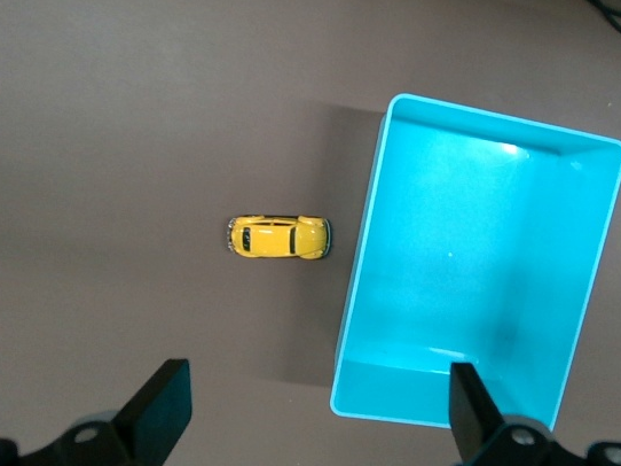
What's the actual width across the yellow beetle car? I need it in mm. Answer: 44 mm
